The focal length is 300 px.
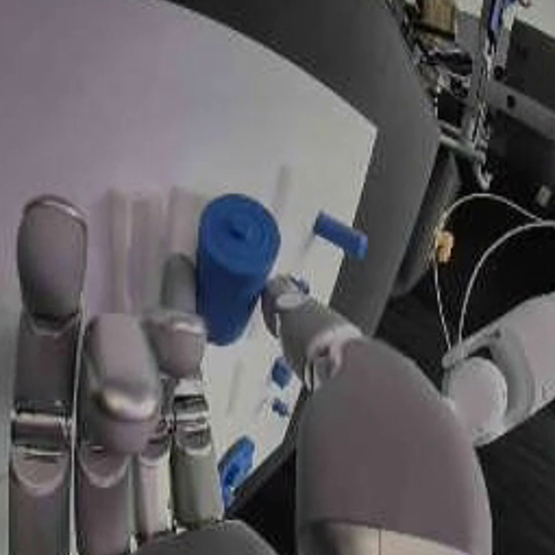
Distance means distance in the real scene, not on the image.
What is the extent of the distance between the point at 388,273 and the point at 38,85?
0.624 m

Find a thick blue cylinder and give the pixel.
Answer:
(231,266)

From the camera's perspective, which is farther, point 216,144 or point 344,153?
point 344,153

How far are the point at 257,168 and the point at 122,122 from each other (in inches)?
3.35

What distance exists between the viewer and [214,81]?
0.425 feet

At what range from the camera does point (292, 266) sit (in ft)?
0.782

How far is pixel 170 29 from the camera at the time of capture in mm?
104

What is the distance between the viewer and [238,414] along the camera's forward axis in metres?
0.266

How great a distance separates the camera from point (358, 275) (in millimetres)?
424

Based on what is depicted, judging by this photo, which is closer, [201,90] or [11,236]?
[11,236]

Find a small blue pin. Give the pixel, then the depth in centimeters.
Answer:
[340, 236], 22.8 centimeters

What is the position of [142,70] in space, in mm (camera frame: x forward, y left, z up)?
(101, 49, 69)

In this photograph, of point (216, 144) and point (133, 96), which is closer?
point (133, 96)

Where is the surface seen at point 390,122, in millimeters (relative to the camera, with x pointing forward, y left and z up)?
(337, -138, 151)

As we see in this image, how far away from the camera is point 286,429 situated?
0.419 metres

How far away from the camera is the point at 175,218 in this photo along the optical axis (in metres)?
0.135

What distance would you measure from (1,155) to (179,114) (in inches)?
2.91

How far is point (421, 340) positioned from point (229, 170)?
2.280 metres

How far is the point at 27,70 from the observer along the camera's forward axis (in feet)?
0.218
